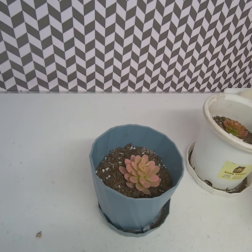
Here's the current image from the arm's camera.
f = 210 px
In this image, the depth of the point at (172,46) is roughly 0.644 metres.
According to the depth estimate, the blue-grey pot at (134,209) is 0.287 metres from the camera.
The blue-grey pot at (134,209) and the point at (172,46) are 0.508 metres apart.
